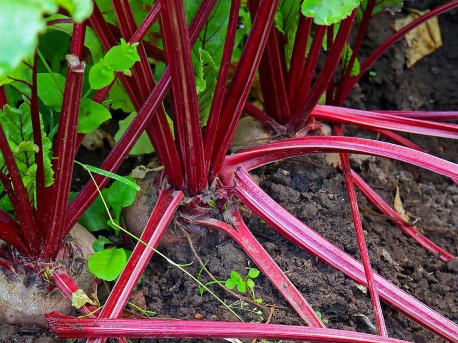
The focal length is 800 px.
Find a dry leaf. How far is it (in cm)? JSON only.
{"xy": [419, 36], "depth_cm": 86.7}
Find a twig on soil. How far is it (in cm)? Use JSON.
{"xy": [220, 284], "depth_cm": 58.8}
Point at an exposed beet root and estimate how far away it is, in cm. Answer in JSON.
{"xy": [32, 284], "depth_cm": 58.5}
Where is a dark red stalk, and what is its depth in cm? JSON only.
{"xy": [152, 98], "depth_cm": 56.8}
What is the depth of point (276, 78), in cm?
64.5
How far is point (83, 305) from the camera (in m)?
0.56
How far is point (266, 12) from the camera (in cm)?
55.5
